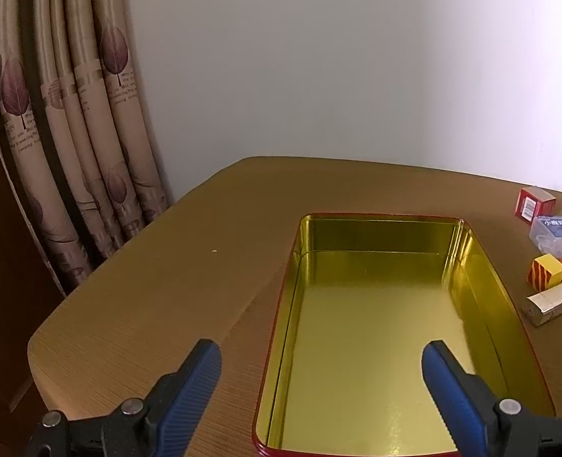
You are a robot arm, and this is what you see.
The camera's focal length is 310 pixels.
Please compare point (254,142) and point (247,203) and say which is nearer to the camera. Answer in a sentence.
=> Checking point (254,142) against point (247,203), the one with less depth is point (247,203).
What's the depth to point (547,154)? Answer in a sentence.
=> Point (547,154) is at a depth of 0.434 metres.
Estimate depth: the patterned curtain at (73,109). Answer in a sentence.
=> The photo places the patterned curtain at (73,109) at a depth of 0.563 metres.
